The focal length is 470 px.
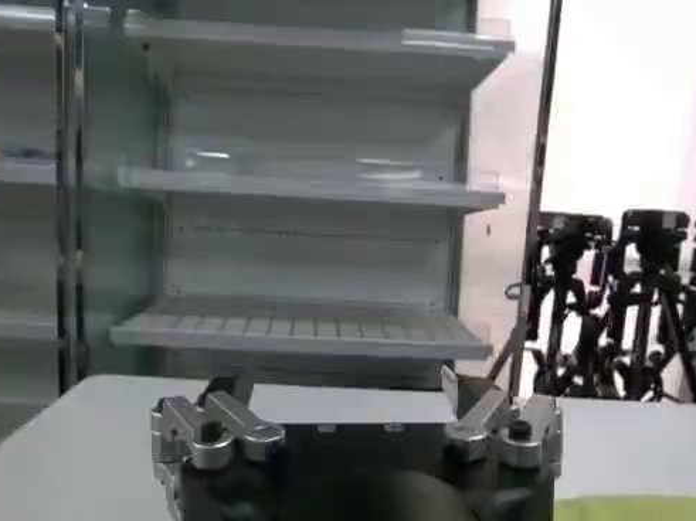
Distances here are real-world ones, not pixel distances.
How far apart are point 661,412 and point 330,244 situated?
3.111 feet

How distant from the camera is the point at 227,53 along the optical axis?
115.4 centimetres

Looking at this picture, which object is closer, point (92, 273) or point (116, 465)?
point (116, 465)

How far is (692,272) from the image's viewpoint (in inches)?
59.62

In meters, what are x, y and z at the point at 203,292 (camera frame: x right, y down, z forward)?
(-0.443, 0.098, 1.408)

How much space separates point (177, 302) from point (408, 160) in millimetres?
813

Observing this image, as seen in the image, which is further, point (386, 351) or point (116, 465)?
point (386, 351)

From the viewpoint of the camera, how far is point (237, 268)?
1413mm

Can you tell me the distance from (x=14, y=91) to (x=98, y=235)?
2.393 feet

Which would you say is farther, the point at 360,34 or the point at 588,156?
the point at 588,156

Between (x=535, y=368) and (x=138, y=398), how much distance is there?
3.875ft

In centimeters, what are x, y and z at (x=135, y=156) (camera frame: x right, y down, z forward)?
(-54.9, -26.9, 117.9)

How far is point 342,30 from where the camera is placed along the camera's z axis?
1078mm

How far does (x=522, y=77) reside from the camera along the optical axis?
4.701ft

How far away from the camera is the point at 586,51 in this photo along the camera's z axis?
1656 mm

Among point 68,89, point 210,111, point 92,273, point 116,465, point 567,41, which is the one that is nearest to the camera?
point 116,465

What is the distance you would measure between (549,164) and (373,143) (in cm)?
66.5

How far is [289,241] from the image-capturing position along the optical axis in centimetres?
141.9

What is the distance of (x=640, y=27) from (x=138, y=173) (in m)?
1.728

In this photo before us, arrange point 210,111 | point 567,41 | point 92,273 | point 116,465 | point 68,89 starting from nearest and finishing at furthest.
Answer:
1. point 116,465
2. point 68,89
3. point 92,273
4. point 210,111
5. point 567,41

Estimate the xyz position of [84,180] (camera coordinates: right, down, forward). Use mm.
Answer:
(-535, -162, 920)

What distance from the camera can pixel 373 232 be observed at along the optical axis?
56.65 inches

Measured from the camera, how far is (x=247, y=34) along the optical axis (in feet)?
3.488
